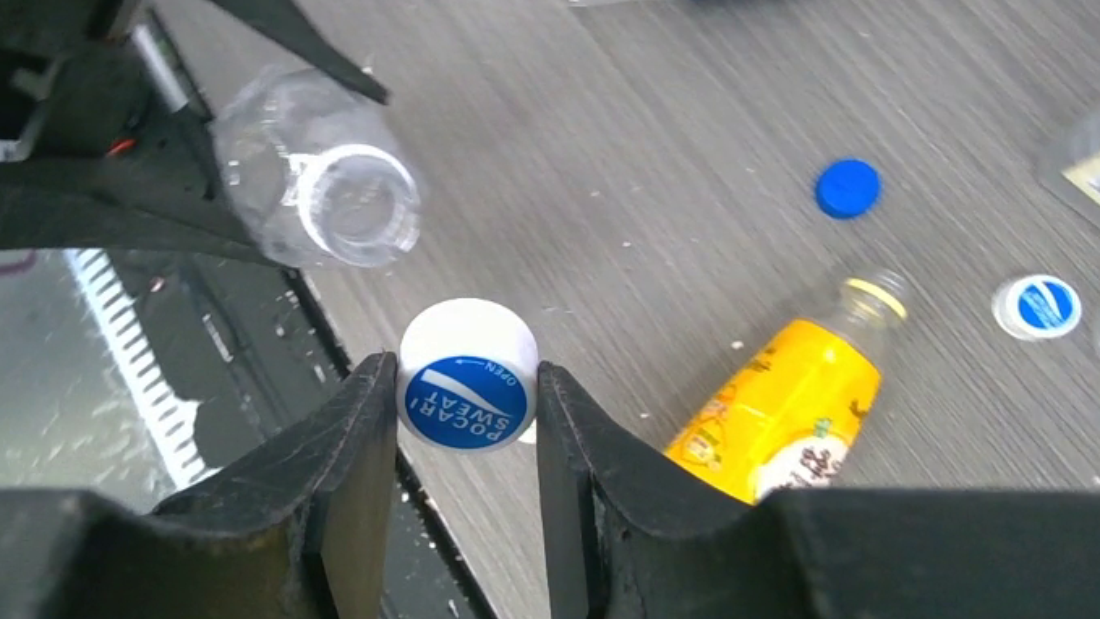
**Question:** How wide is the blue cap at <851, 185>, for grasping purposes, in m?
**Answer:** 0.031 m

**Question:** For my depth test, please say which of the blue cap at <851, 185> and the white cap at <468, 349> is the farther object.
**Answer:** the blue cap

**Question:** The yellow bottle at <770, 436> is how far from the camera, in m?
**Answer:** 0.315 m

